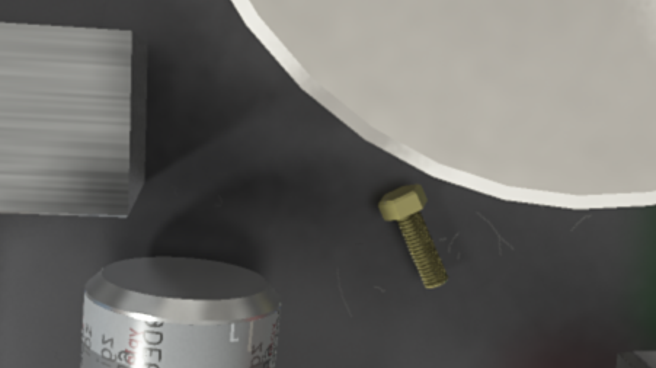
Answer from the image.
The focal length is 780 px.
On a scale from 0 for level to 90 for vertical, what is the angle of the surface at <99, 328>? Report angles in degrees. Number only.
51
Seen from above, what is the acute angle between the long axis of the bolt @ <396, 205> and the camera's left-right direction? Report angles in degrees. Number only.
66
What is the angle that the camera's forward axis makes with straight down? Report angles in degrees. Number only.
12
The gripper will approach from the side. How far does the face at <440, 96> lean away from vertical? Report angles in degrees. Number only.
35
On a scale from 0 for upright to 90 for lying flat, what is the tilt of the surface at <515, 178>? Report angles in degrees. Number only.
13
